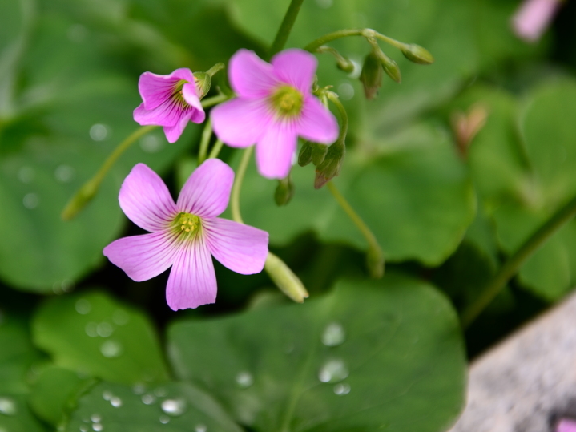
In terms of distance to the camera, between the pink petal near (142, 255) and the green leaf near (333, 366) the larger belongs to the green leaf.
